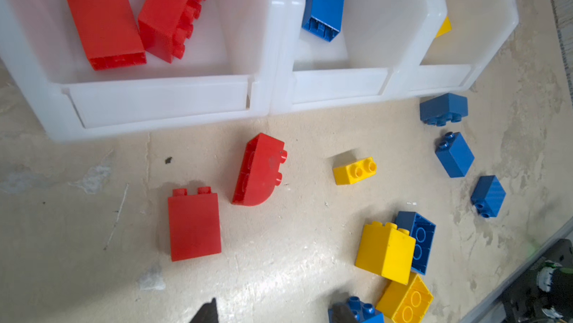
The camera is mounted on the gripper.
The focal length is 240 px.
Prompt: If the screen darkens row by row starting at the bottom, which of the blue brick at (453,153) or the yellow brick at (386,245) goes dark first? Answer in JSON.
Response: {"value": "the yellow brick"}

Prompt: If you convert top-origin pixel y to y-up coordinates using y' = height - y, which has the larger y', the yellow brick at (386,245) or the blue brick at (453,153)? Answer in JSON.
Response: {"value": "the blue brick"}

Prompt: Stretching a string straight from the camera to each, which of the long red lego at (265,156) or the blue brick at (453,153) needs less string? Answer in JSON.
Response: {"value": "the long red lego"}

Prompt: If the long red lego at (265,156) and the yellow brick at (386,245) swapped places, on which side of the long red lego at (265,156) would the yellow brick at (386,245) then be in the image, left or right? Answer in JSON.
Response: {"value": "left"}

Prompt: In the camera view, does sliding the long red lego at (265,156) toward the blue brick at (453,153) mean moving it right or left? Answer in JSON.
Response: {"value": "right"}

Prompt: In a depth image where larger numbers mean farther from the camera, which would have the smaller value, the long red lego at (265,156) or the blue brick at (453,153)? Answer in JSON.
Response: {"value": "the long red lego"}

